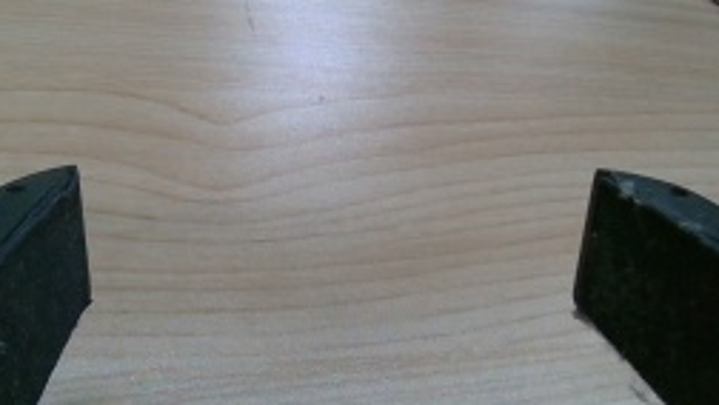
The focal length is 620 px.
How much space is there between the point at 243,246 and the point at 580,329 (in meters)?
0.082

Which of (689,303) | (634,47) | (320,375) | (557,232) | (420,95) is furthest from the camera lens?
(634,47)

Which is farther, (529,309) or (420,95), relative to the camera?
(420,95)

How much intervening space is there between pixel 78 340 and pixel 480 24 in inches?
7.20

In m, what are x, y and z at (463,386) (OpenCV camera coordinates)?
(0.021, 0.039, 0.136)

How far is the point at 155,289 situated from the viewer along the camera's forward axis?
13.1cm

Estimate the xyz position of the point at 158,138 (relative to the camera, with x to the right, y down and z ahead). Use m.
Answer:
(-0.054, -0.017, 0.161)

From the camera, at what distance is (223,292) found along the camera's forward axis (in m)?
0.135

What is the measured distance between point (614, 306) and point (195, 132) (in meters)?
0.112

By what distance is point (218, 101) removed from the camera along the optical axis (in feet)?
0.577

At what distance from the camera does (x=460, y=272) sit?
15.6 cm

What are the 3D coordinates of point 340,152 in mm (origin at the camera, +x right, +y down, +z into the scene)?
(-6, -14, 174)

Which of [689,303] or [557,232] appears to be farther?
[557,232]

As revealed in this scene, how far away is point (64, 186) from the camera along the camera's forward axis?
0.274ft

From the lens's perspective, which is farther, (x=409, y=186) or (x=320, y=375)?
(x=409, y=186)

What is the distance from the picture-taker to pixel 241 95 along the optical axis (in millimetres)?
180

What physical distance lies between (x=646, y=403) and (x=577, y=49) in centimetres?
14.0

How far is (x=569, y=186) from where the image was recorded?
7.41 inches

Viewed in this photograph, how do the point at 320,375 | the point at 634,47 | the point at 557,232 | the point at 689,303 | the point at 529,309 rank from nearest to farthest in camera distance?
the point at 689,303 → the point at 320,375 → the point at 529,309 → the point at 557,232 → the point at 634,47

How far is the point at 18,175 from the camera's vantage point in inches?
5.56

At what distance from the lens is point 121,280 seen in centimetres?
13.0

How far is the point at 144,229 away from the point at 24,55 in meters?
0.074

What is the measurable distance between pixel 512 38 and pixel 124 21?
0.455 ft
